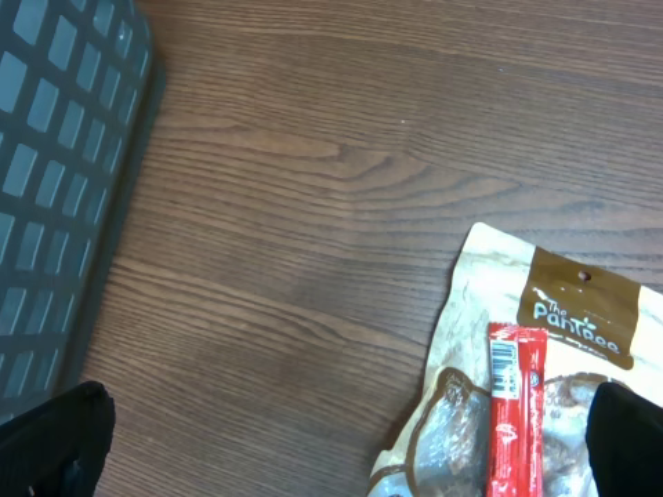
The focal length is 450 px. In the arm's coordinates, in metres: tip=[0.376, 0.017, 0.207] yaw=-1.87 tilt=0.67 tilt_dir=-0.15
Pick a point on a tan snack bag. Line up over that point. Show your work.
Tan snack bag: at (626, 336)
Spot straight below the gripper: (381, 365)
Error right in the image ≈ 0.149 m
Error up in the image ≈ 0.021 m
Image right, in the arm's axes = (cos(yaw), sin(yaw)) = (cos(-1.87), sin(-1.87)) = (-0.295, -0.956)
Image up, in the arm's axes = (-sin(yaw), cos(yaw)) = (0.956, -0.295)
Move = error right × image right + error up × image up = 0.149 × (-0.295, -0.956) + 0.021 × (0.956, -0.295) = (-0.024, -0.149) m
Target = tip + move = (0.376, 0.017) + (-0.024, -0.149) = (0.352, -0.132) m
Distance to move = √((-0.024)² + (-0.149)²) = 0.151 m
Already lined up (within 0.02 m)? 0.151 ≥ 0.02, so no
